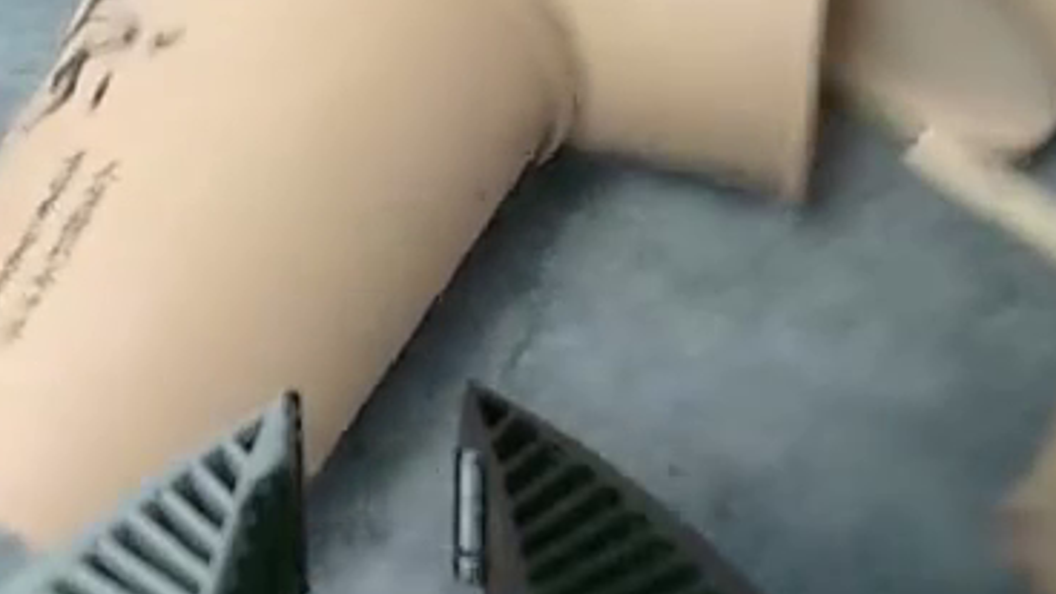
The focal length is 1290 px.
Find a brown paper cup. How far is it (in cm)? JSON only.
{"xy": [288, 107], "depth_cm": 14.9}
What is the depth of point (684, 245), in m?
0.195
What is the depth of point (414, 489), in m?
0.178
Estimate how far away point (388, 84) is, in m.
0.154
